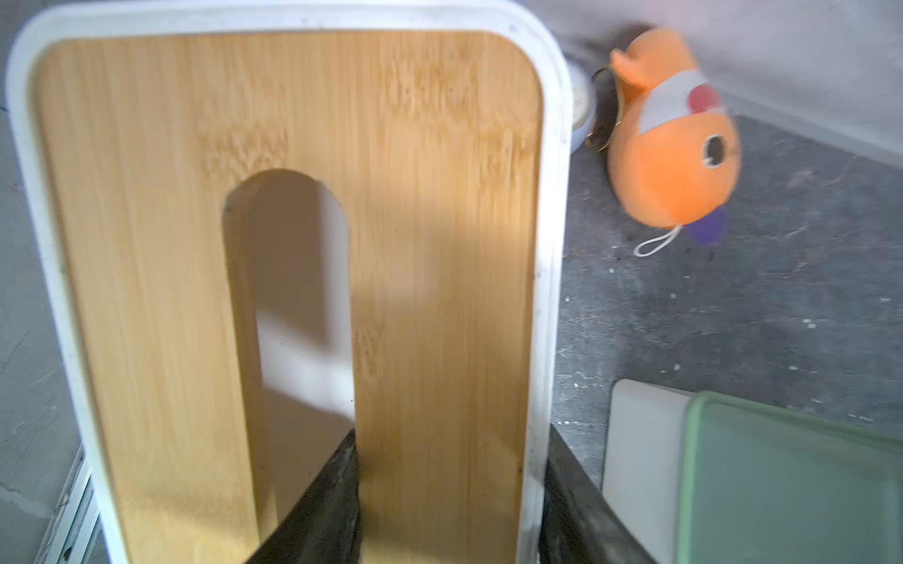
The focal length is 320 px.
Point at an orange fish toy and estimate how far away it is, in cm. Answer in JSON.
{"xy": [675, 144], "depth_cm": 25.3}
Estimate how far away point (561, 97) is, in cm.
7.0
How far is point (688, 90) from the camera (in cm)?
26.5
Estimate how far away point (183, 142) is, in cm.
7.5
